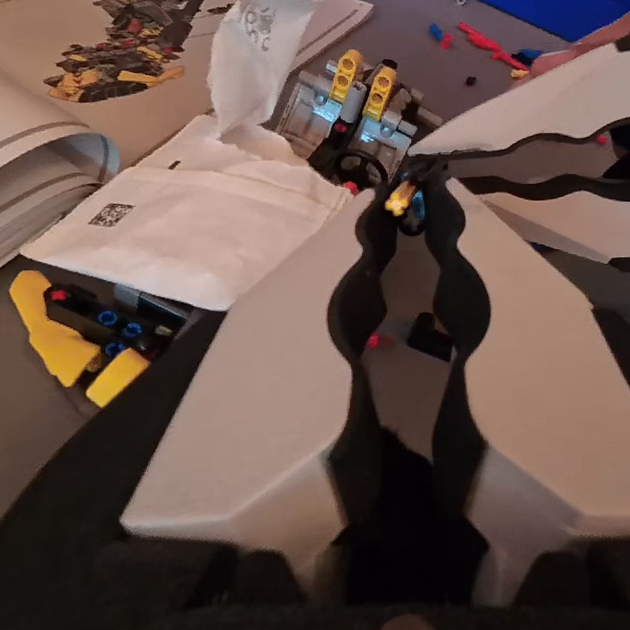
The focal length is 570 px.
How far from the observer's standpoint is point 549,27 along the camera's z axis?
1.468ft

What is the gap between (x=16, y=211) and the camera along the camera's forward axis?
20.3 centimetres

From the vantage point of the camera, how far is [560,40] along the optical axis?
449 mm

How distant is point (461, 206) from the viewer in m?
0.11

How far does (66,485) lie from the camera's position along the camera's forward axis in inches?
3.03

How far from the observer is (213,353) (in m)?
0.09

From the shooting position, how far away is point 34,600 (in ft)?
0.22

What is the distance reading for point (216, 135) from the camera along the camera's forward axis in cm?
21.5

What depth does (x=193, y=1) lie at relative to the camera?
0.33 meters
